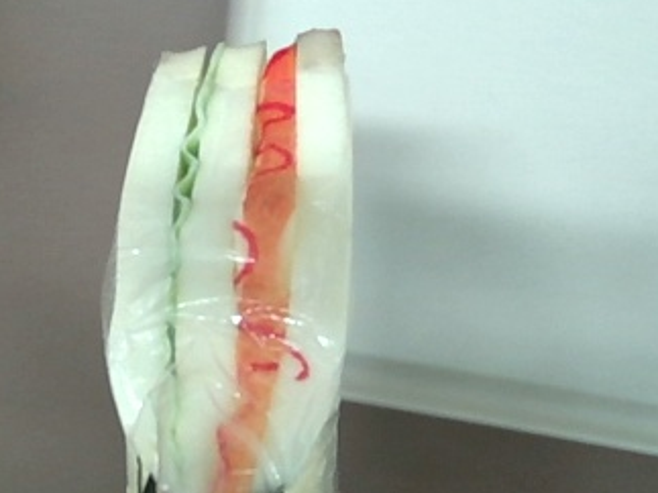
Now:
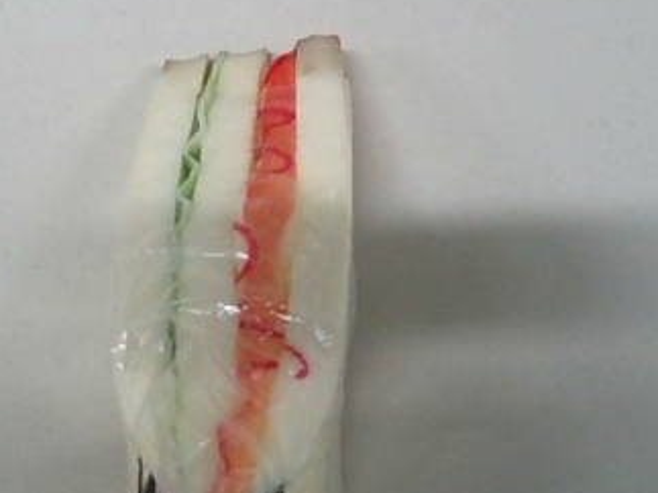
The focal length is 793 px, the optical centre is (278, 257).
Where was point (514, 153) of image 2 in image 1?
out of view
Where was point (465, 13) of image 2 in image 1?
out of view
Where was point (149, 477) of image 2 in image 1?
on the gripper
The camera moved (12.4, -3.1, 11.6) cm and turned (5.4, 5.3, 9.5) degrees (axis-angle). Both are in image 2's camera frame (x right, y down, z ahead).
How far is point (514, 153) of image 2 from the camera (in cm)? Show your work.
Same point in image 1: out of view, so can't triangulate
Depth by eye ≈ 21.1 cm
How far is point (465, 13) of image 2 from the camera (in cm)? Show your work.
Same point in image 1: out of view, so can't triangulate
Depth by eye ≈ 20.4 cm
